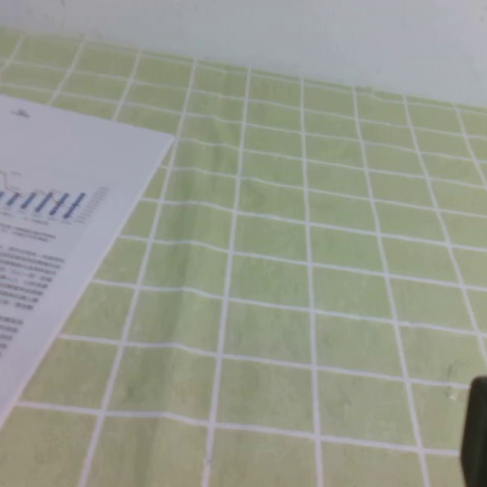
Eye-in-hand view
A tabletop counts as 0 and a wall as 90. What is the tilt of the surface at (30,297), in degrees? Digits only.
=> 1
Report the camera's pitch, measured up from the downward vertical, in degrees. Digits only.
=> 51
